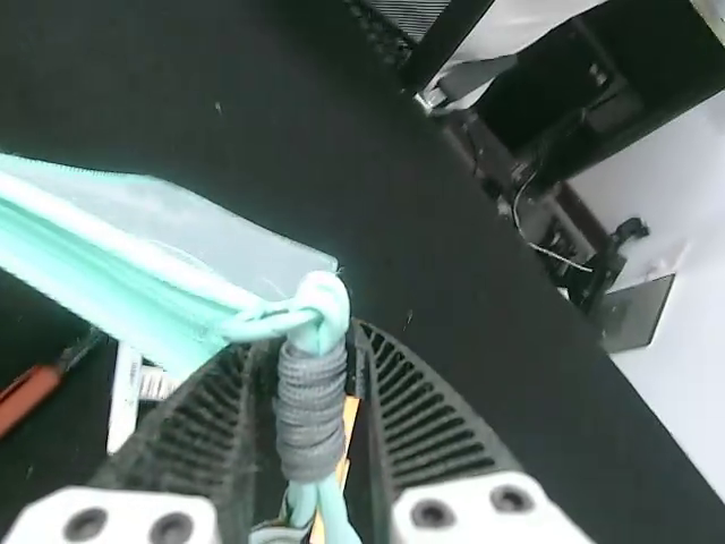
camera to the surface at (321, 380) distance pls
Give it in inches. 4.7 inches
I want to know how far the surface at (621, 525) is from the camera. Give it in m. 0.420 meters
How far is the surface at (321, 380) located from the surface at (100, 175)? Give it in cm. 26.9 centimeters
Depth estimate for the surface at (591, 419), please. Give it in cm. 45.0 centimeters
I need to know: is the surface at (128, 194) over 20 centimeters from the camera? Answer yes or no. Yes
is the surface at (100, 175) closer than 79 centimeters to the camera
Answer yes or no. Yes
